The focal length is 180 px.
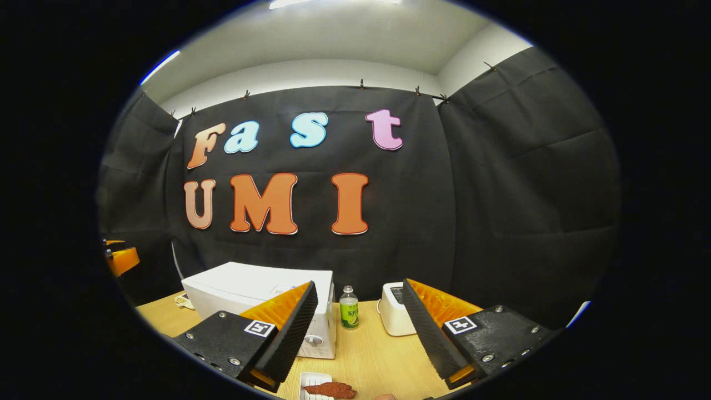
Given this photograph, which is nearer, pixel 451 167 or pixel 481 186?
pixel 481 186

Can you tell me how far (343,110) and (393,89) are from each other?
0.386m

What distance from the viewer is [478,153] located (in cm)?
73.6

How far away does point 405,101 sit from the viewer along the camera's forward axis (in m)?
0.894

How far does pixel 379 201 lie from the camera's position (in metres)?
0.804

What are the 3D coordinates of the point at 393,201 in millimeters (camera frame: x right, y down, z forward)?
(169, -15, 810)

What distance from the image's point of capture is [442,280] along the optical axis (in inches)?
31.20

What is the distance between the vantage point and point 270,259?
28.85 inches

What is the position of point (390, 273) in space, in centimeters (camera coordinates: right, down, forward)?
(16.1, 37.5, 78.0)

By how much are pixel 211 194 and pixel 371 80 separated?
130.2 centimetres

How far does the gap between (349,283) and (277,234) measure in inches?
16.47

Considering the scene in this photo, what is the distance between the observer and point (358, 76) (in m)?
0.957

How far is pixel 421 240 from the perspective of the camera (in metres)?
0.805

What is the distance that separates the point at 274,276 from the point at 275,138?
71.7 centimetres

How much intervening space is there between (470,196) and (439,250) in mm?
357

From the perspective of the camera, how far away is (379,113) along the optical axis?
0.842 m

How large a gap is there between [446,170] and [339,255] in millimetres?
734

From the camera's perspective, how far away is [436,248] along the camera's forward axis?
80.6cm

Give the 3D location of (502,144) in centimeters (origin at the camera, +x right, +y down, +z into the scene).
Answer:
(68.5, -32.0, 57.9)
